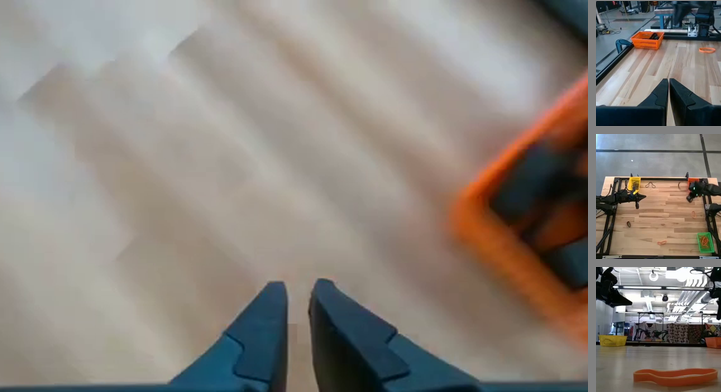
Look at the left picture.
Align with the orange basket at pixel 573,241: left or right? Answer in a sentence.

In the photo, the orange basket at pixel 573,241 is found to the right of the gripper.

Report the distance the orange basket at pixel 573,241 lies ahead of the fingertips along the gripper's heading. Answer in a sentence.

The remaining forward travel before the fingers are even with the orange basket at pixel 573,241 is 9.5 cm.

